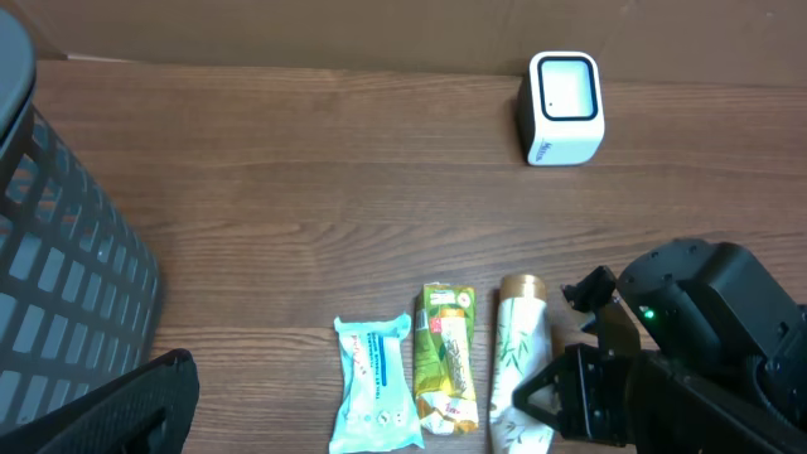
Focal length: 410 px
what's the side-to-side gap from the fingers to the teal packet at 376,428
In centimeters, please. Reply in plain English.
In the left-right direction, the teal packet at 376,428 is displaced from the claw by 2.6 centimeters left.

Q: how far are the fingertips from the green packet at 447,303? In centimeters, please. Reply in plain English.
The gap from the gripper tips to the green packet at 447,303 is around 30.9 centimeters.

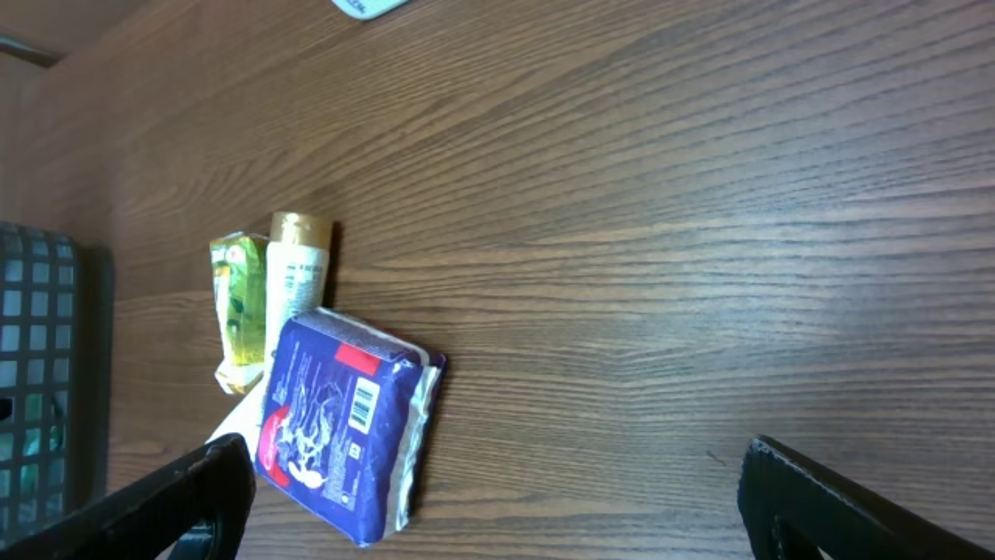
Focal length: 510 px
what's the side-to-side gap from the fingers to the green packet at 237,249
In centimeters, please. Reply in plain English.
In the left-right direction, the green packet is displaced from the claw by 21.8 centimeters left.

